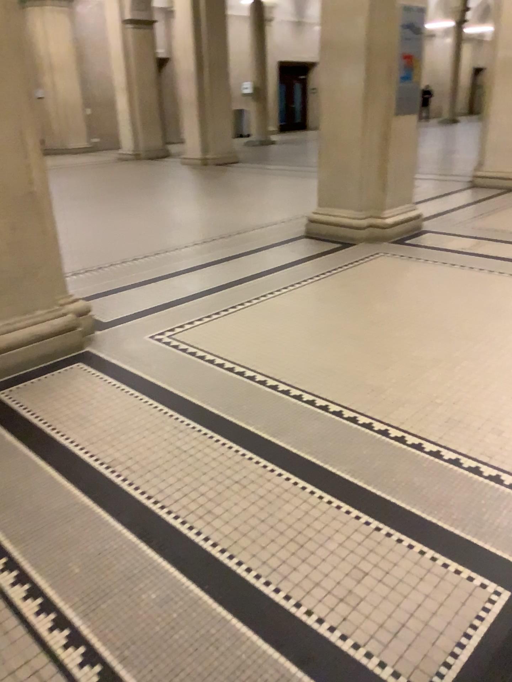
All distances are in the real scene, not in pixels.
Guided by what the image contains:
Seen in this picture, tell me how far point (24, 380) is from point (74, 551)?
4.64ft

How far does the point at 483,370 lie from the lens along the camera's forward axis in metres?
2.91

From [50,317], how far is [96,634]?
2.11m

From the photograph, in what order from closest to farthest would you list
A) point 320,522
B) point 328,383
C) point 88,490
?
point 320,522 → point 88,490 → point 328,383

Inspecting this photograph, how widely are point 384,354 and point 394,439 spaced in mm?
857

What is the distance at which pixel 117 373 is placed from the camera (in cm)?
305

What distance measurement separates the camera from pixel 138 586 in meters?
1.69

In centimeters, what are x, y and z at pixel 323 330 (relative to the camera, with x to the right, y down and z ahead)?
(42, -2, 351)

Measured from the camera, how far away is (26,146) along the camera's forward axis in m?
2.97

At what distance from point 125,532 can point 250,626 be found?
575 mm

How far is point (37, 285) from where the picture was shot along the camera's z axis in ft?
10.6

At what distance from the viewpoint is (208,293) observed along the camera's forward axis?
4242mm

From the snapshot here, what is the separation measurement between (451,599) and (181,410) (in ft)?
4.75

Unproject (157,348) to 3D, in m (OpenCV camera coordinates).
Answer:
(-0.58, 0.09, 3.32)

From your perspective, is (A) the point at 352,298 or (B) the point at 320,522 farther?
(A) the point at 352,298

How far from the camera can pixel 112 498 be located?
2.08m

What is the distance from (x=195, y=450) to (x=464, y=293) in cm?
256

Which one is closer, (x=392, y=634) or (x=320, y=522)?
(x=392, y=634)

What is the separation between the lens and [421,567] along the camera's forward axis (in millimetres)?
1724

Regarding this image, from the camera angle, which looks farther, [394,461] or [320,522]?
[394,461]

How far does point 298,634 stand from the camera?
1507 millimetres

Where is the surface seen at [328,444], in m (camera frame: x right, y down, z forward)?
(0.31, 0.47, 2.36)

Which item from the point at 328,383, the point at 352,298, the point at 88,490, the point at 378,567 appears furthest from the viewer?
the point at 352,298
